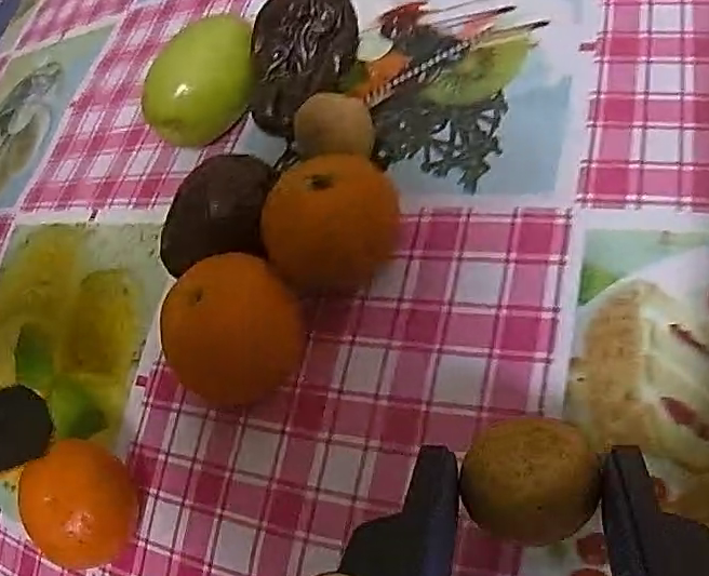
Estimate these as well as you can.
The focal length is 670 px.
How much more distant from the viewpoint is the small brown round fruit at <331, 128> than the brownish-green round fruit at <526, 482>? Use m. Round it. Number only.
0.08
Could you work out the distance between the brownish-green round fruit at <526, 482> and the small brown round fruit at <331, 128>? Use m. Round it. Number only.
0.12
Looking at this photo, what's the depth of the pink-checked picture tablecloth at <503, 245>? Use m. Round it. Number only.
0.17
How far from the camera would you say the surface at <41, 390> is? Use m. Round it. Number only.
0.22
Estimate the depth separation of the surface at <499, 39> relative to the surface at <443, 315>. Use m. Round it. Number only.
0.04
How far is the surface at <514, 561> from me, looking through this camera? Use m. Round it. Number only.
0.13
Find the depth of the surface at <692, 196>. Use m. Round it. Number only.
0.15
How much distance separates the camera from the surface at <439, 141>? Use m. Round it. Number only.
0.19
